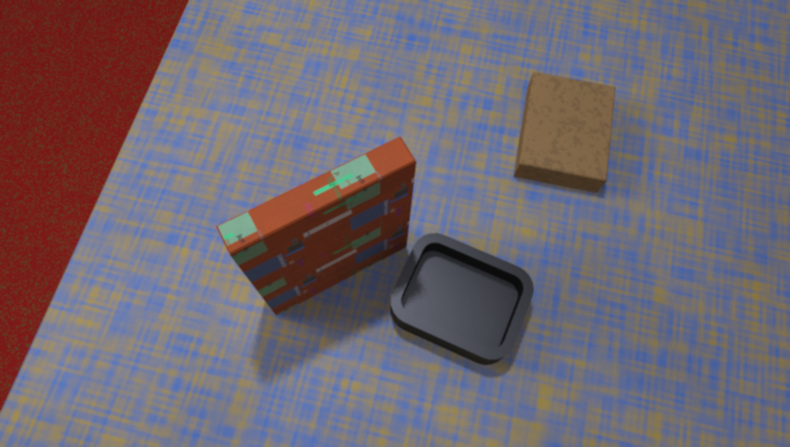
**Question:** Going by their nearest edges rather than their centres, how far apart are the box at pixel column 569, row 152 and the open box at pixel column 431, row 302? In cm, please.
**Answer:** 7 cm

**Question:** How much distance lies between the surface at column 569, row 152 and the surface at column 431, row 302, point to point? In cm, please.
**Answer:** 13 cm

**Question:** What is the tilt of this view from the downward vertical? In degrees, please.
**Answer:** 21 degrees

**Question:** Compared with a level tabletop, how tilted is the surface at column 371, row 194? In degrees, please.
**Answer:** 90 degrees

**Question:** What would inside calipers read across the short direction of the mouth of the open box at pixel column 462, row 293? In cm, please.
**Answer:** 5 cm

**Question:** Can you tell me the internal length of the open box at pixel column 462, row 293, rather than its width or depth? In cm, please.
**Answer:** 6 cm

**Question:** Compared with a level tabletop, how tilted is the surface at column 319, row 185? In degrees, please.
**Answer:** 0 degrees

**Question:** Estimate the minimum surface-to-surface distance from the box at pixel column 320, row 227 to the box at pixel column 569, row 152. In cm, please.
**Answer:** 9 cm

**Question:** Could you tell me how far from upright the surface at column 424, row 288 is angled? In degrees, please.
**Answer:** 90 degrees

